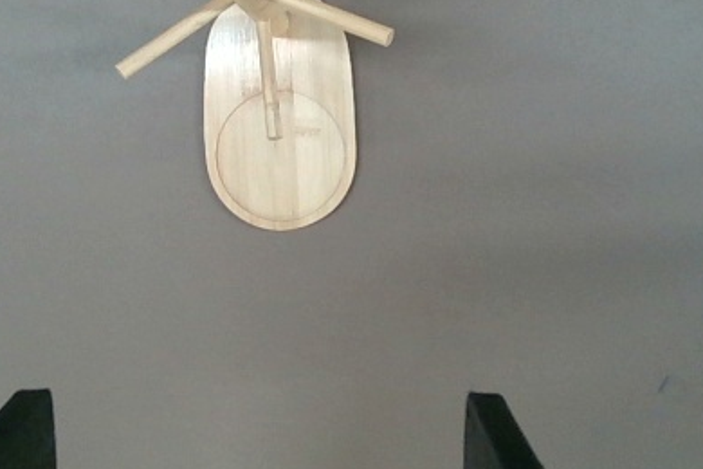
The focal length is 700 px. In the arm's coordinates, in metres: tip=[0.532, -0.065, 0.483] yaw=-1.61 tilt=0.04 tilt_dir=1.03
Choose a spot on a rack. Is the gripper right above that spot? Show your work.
Rack: at (278, 136)
Spot straight below the gripper: (309, 200)
Error right in the image ≈ -0.015 m
Error up in the image ≈ 0.063 m
Image right, in the arm's axes = (cos(yaw), sin(yaw)) = (cos(-1.61), sin(-1.61)) = (-0.039, -0.999)
Image up, in the arm's axes = (-sin(yaw), cos(yaw)) = (0.999, -0.039)
Move = error right × image right + error up × image up = -0.015 × (-0.039, -0.999) + 0.063 × (0.999, -0.039) = (0.064, 0.013) m
Target = tip + move = (0.532, -0.065) + (0.064, 0.013) = (0.596, -0.052) m
Length of the move = √(0.064² + 0.013²) = 0.065 m
Lined up (within 0.02 m)? 0.065 ≥ 0.02, so no
